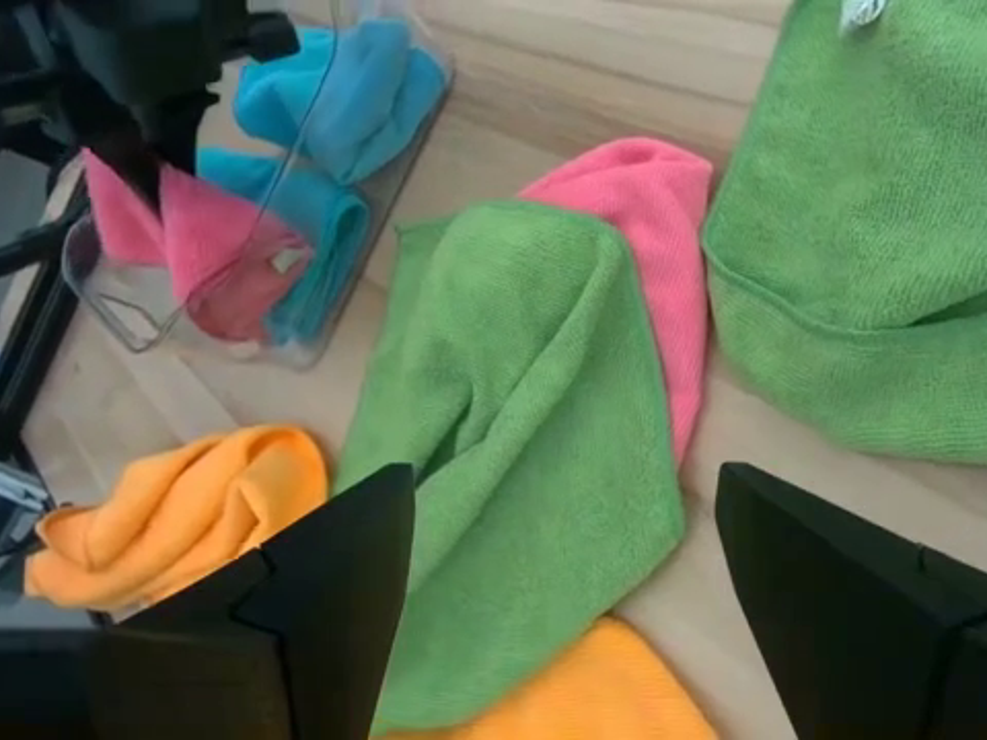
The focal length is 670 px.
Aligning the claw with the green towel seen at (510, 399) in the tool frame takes 0.011 meters left and 0.064 meters down.
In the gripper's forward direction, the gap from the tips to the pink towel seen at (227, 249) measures 0.265 meters.
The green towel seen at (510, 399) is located 0.200 meters from the end effector's fingertips.
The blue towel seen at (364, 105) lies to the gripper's left.
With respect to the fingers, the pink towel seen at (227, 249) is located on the left.
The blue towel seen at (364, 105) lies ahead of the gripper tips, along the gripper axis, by 0.306 meters.
